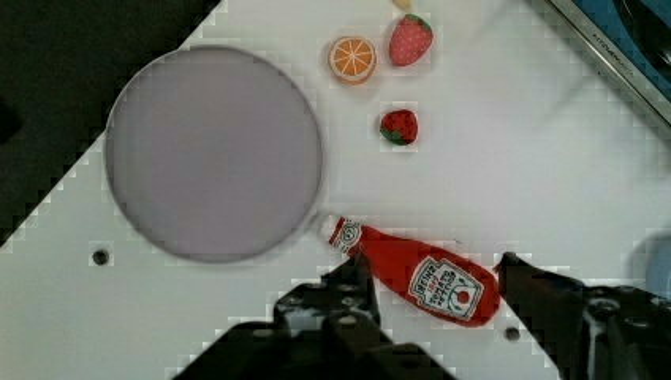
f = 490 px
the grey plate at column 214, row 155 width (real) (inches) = 9.4
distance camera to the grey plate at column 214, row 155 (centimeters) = 55.9
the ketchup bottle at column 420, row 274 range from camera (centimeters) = 53.2
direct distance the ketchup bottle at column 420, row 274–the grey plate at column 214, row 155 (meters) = 0.267
